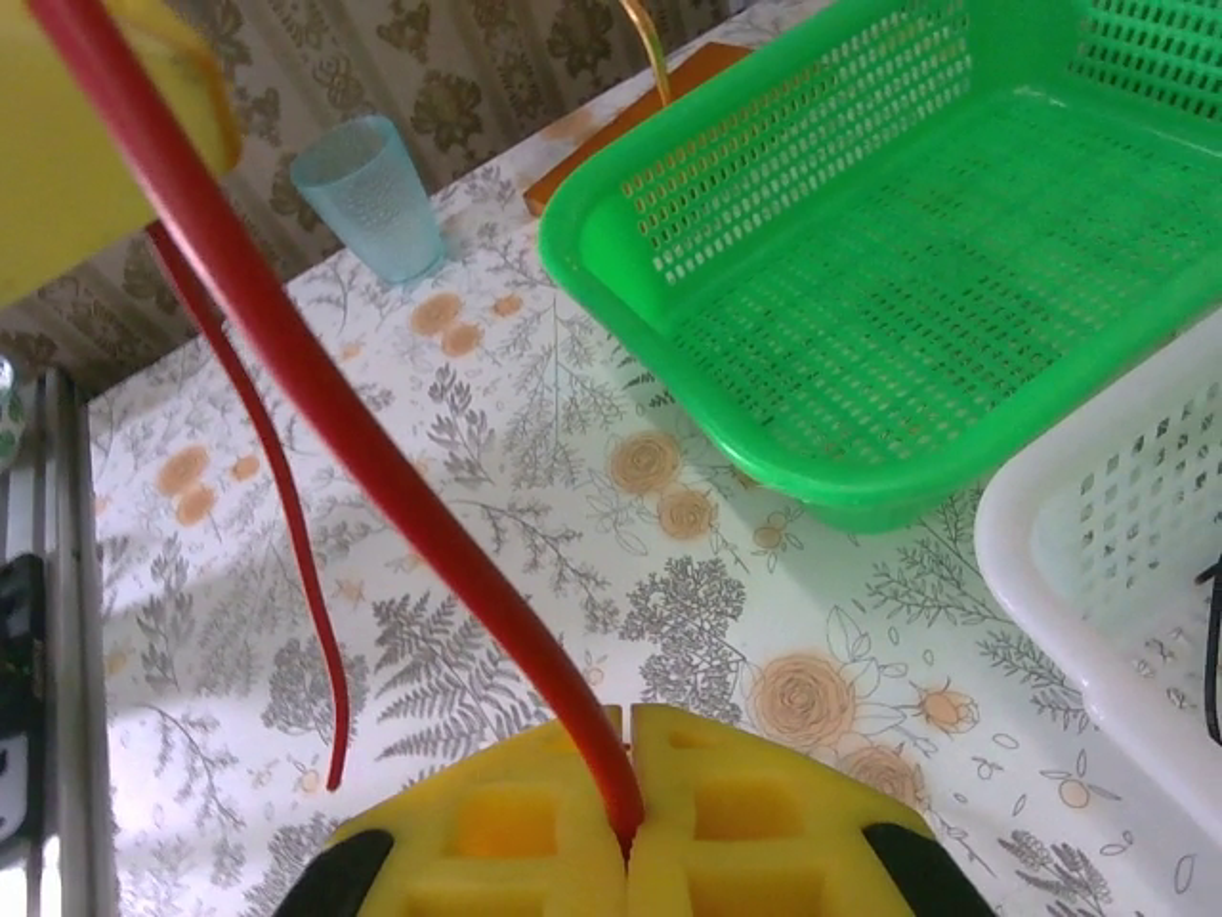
How wide does the hand have to open to take the blue cup in mm? Reply in plain English. -> To grasp the blue cup, the gripper must open about 70 mm.
What depth does the camera see the blue cup at in mm? Reply in plain English. -> Measured from the camera, the blue cup is 483 mm away.
